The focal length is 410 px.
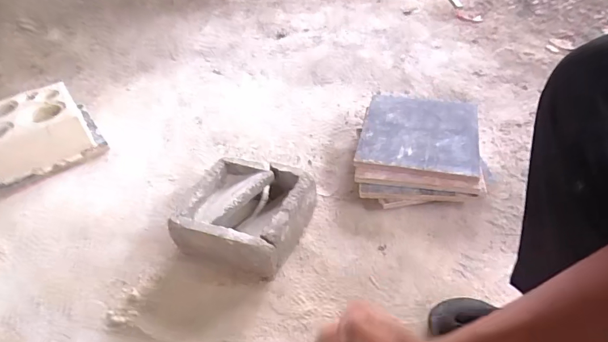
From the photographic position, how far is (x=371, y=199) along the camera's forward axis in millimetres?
839

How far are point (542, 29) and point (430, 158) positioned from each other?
1.005 m

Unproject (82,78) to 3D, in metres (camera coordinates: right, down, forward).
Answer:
(-0.644, -0.270, 1.239)

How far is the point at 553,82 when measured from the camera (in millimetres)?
457

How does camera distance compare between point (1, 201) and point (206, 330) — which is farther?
point (1, 201)

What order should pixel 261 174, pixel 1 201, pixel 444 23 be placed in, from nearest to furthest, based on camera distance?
1. pixel 261 174
2. pixel 1 201
3. pixel 444 23

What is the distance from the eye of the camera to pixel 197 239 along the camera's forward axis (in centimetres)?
72.9

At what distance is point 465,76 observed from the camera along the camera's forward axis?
1.206 m

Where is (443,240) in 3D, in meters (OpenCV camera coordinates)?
(0.275, 0.135, 0.795)

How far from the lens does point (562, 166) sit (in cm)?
44.4

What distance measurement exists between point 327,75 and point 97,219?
2.356ft

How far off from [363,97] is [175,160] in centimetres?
53.1

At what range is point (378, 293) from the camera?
2.374 ft

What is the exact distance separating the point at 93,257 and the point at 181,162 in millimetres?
274

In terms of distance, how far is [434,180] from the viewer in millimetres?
802

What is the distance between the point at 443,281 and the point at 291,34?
1.003 meters

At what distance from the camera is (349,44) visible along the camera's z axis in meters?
1.344

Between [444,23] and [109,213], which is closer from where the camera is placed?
[109,213]

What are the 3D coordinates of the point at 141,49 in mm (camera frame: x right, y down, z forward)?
(-508, -382, 1321)

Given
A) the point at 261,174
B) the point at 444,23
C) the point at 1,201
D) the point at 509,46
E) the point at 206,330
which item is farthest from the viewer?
the point at 444,23

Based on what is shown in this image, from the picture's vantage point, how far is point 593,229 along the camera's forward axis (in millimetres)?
425

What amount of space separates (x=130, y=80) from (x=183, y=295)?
2.407 ft

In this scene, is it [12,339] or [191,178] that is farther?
[191,178]
